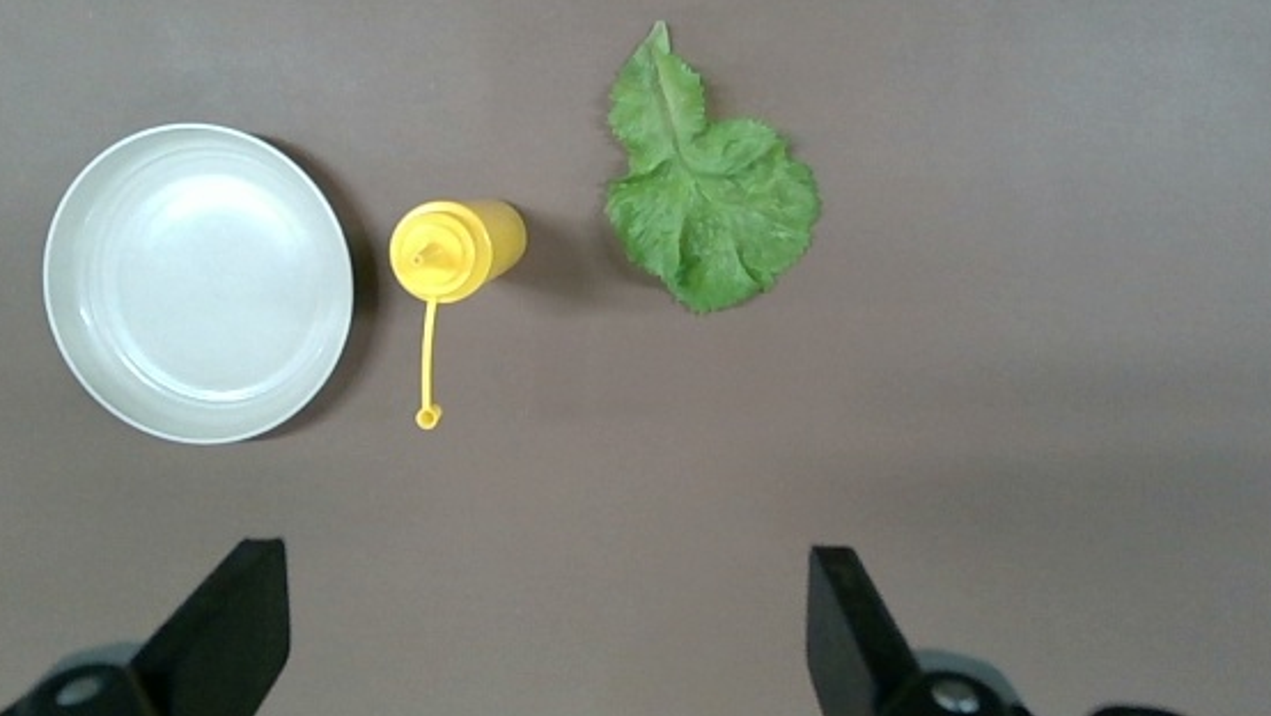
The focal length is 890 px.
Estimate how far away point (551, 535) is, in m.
0.563
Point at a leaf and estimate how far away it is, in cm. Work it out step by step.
Position in the image: (712, 209)
Endpoints: (610, 106), (784, 272)
Size in pixels = √((784 - 610)² + (272 - 106)²) = 240 px
True size ≈ 14.4 cm
Depth = focal length × true size / size in pixels = 890 × 14.4 / 240 = 53.4 cm
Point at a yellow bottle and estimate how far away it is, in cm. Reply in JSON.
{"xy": [453, 248], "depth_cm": 40.1}
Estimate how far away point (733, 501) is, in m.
0.553
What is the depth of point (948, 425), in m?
0.539
